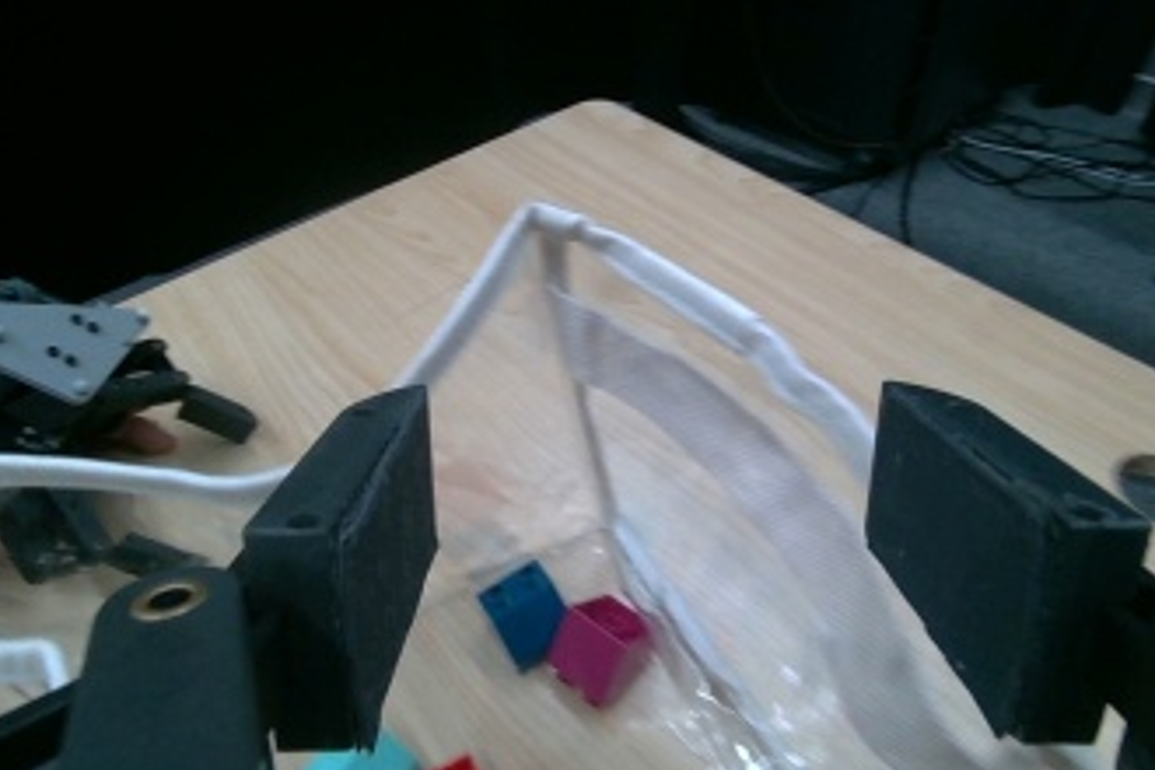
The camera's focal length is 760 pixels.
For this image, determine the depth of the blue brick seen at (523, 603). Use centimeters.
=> 32.5 cm.
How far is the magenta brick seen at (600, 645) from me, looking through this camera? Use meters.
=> 0.310 m.
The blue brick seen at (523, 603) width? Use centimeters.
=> 2.9 cm.
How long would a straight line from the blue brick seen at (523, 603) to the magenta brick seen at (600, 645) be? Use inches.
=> 1.5 in.
